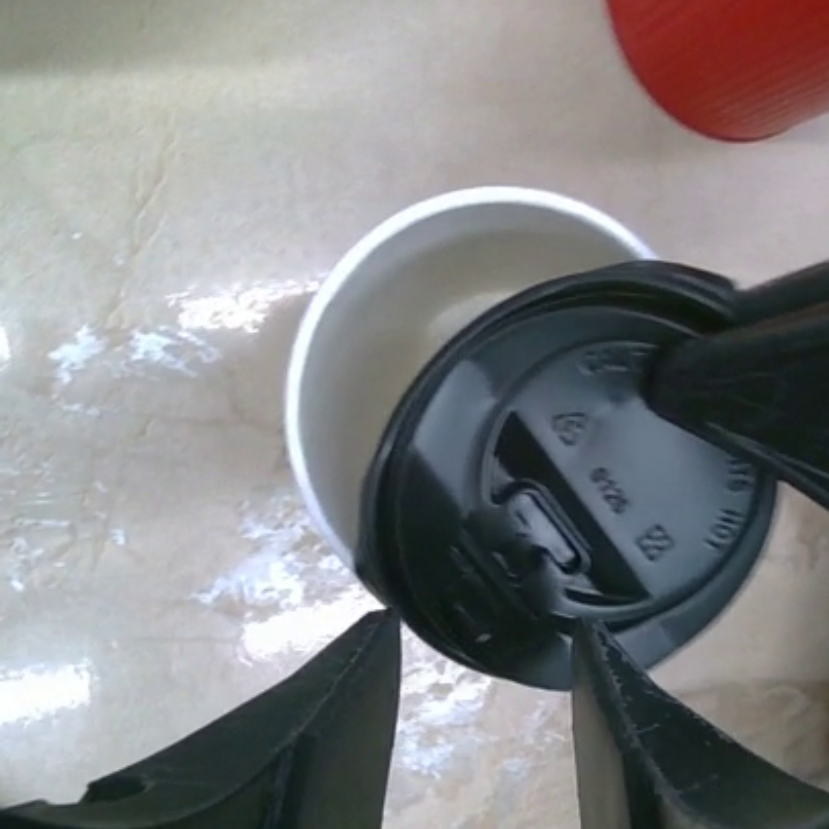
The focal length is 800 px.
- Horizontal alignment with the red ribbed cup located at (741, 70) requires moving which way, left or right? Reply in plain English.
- For alignment with the red ribbed cup located at (741, 70), the direction of travel is right.
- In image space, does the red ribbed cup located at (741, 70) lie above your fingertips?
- Yep.
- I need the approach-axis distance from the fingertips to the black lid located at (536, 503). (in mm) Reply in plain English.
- Along the gripper's pointing direction, the black lid located at (536, 503) lies ahead of the fingertips by 22 millimetres.
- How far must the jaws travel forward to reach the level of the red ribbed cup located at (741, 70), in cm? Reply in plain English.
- Along where the gripper points, the separation between its tips and the red ribbed cup located at (741, 70) is 18.2 centimetres.
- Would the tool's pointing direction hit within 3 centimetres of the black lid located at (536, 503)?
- yep
